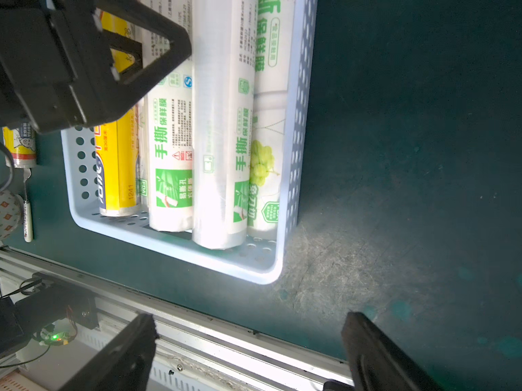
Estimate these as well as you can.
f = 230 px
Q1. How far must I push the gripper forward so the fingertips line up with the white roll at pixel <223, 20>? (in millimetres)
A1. Roughly 125 millimetres ahead of the tips.

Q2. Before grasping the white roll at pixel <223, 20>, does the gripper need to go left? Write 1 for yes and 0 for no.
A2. 1

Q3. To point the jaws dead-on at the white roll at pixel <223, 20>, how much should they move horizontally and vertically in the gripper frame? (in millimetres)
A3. Go 18 millimetres to the left and 120 millimetres up.

